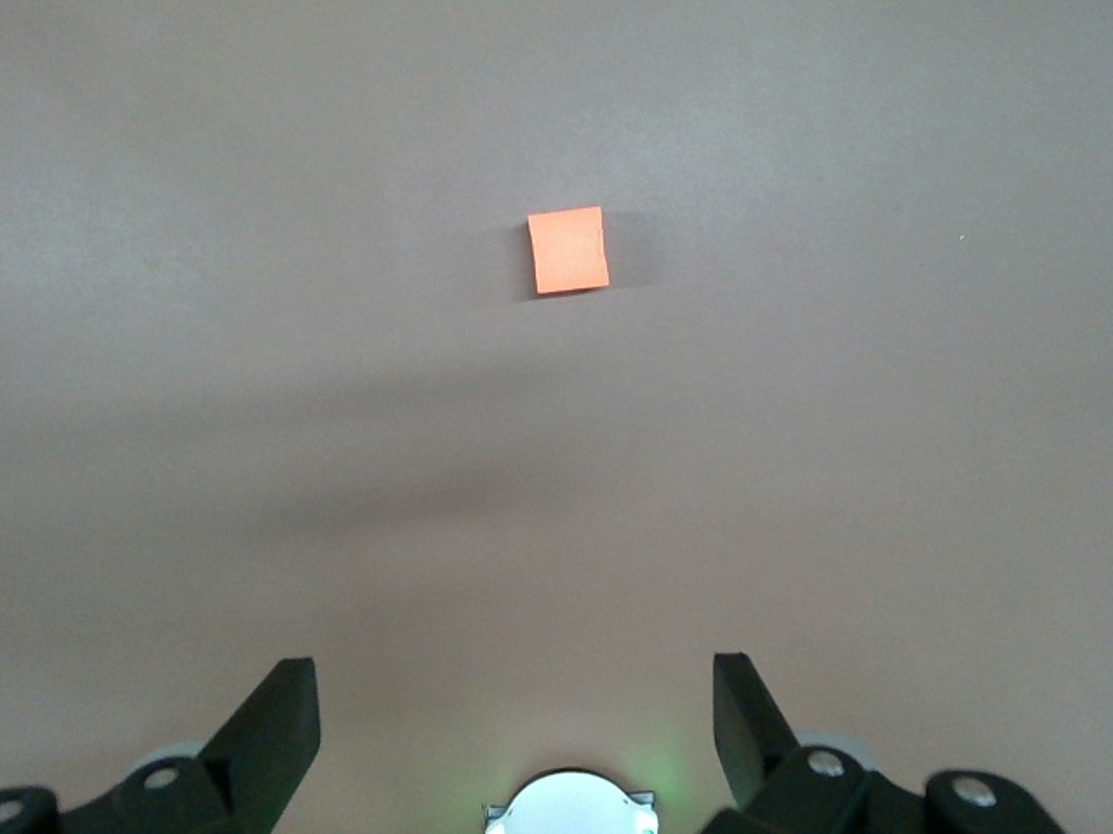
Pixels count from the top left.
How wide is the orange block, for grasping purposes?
5.7cm.

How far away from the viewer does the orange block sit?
57.3cm.

